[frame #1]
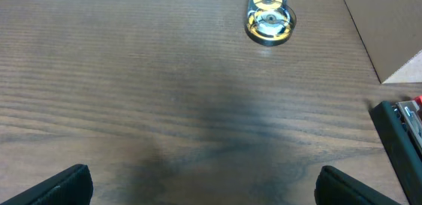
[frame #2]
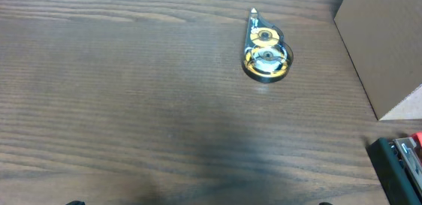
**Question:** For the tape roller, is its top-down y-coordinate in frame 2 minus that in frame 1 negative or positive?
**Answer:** positive

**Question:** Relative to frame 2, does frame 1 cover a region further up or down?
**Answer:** down

